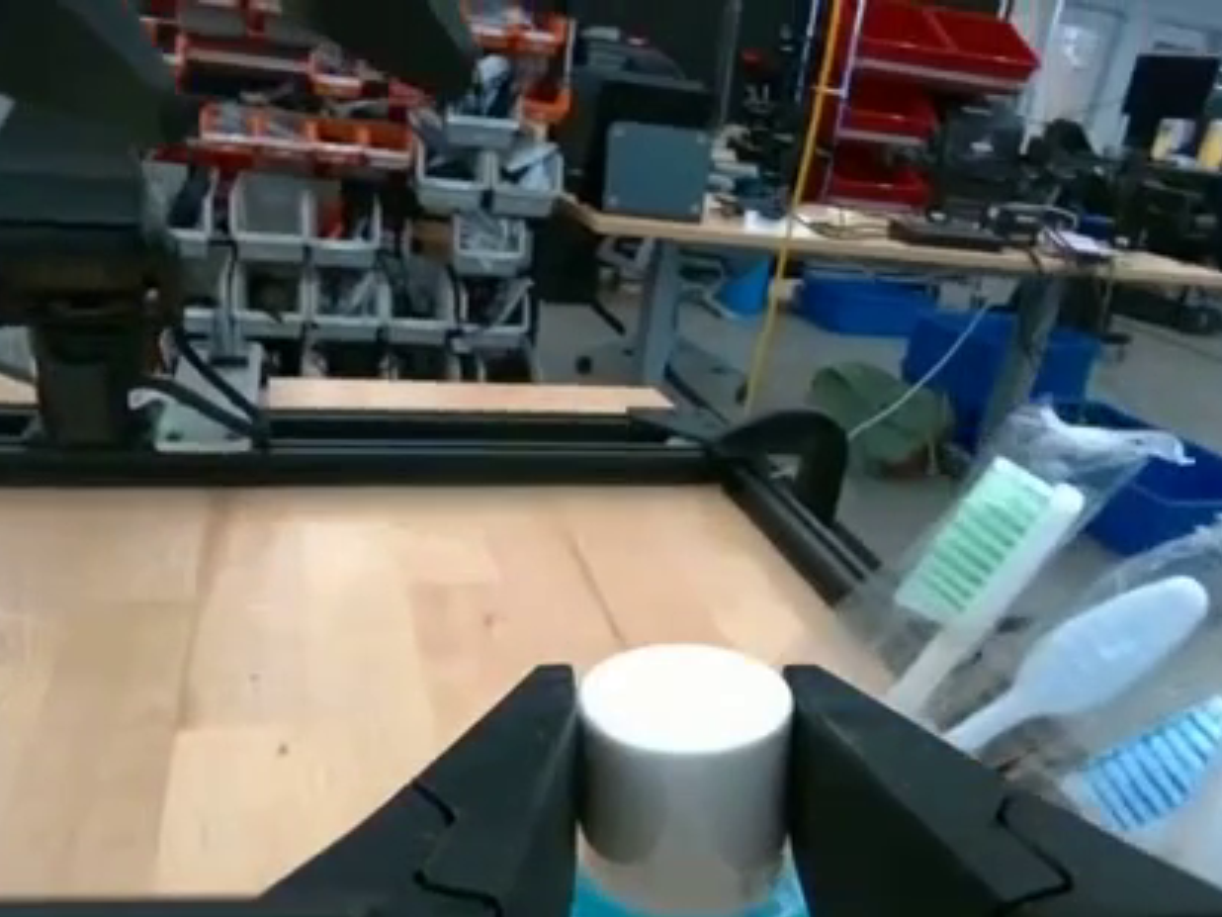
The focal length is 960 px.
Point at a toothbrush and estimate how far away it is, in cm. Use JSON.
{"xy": [1101, 651], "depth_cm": 15.1}
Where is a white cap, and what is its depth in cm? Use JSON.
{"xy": [686, 707], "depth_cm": 9.7}
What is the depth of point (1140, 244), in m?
2.713
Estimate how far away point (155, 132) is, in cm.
13.8
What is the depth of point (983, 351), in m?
2.990
